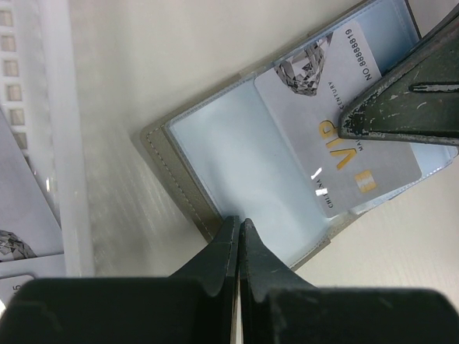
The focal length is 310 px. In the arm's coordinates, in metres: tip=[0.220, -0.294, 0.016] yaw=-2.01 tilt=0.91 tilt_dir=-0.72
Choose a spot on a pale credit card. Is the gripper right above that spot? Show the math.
Pale credit card: at (305, 93)
Going straight down, the gripper lands at: (235, 225)
Offset right in the picture ~ 0.032 m
Offset up in the picture ~ 0.066 m
Picture right, in the arm's axes = (cos(yaw), sin(yaw)) = (cos(-2.01), sin(-2.01)) = (-0.425, -0.905)
Picture up, in the arm's axes = (-sin(yaw), cos(yaw)) = (0.905, -0.425)
Move = offset right * picture right + offset up * picture up = 0.032 * (-0.425, -0.905) + 0.066 * (0.905, -0.425) = (0.046, -0.057) m
Target = tip + move = (0.220, -0.294) + (0.046, -0.057) = (0.266, -0.351) m
Length of the move = sqrt(0.046**2 + (-0.057)**2) = 0.073 m
Lined up (within 0.02 m)? 0.073 >= 0.02, so no
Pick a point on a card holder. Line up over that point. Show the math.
Card holder: at (227, 161)
Going straight down, the gripper lands at: (235, 225)
Offset right in the picture ~ -0.005 m
Offset up in the picture ~ 0.032 m
Picture right, in the arm's axes = (cos(yaw), sin(yaw)) = (cos(-2.01), sin(-2.01)) = (-0.425, -0.905)
Picture up, in the arm's axes = (-sin(yaw), cos(yaw)) = (0.905, -0.425)
Move = offset right * picture right + offset up * picture up = -0.005 * (-0.425, -0.905) + 0.032 * (0.905, -0.425) = (0.031, -0.009) m
Target = tip + move = (0.220, -0.294) + (0.031, -0.009) = (0.251, -0.303) m
Length of the move = sqrt(0.031**2 + (-0.009)**2) = 0.032 m
Lined up to begin with (within 0.02 m)? 0.032 >= 0.02, so no
